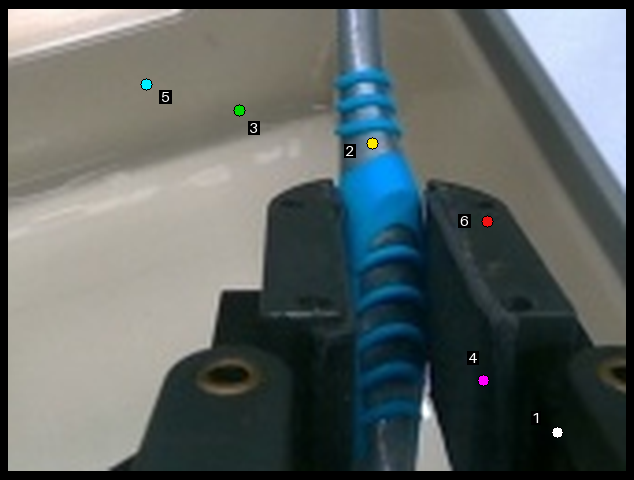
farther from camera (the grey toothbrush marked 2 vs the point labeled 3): the point labeled 3
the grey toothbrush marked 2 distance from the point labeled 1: 44 mm
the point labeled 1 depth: 70 mm
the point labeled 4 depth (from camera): 76 mm
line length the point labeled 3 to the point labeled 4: 195 mm
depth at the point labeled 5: 237 mm
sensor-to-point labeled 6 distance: 91 mm
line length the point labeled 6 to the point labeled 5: 168 mm
